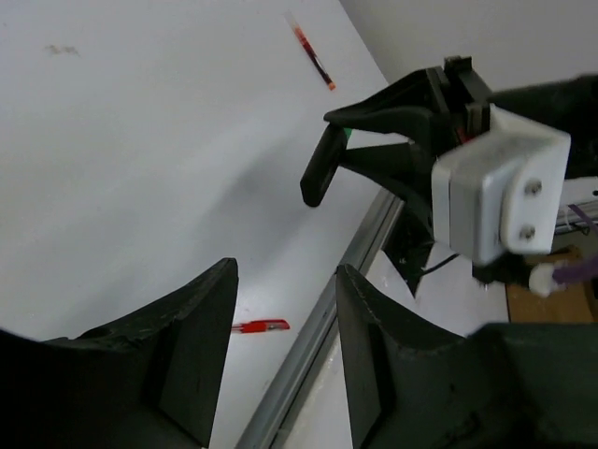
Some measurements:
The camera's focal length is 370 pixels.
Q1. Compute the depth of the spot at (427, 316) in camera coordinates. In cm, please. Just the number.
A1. 66.1

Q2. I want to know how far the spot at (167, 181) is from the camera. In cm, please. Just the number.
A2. 37.8

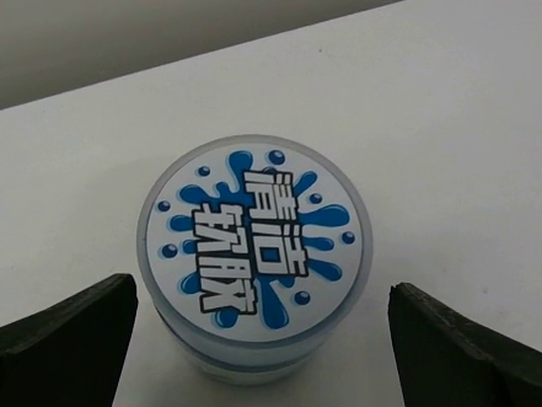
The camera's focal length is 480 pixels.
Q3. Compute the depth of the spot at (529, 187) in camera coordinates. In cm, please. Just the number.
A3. 22.3

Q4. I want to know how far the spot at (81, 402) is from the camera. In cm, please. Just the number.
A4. 11.3

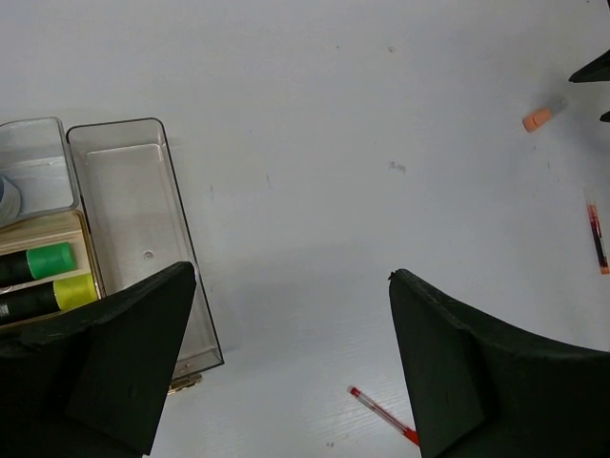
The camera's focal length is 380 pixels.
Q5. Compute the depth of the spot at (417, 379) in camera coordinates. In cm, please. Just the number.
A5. 11.0

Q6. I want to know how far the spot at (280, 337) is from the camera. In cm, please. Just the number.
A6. 40.2

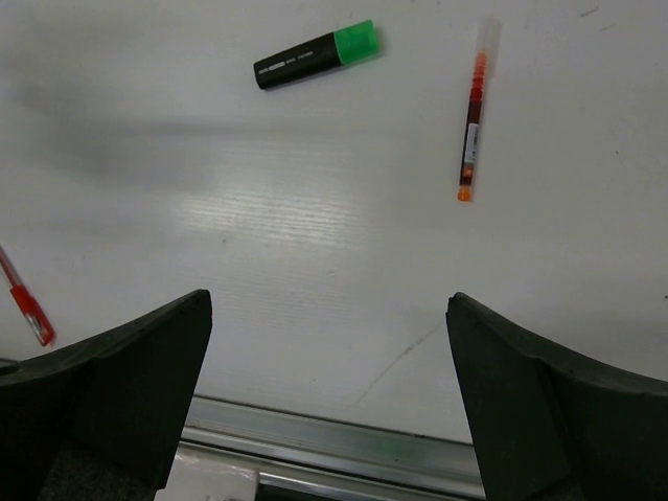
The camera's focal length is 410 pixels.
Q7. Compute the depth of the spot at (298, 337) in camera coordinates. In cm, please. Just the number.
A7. 34.3

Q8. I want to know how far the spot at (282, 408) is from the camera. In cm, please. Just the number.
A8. 34.7

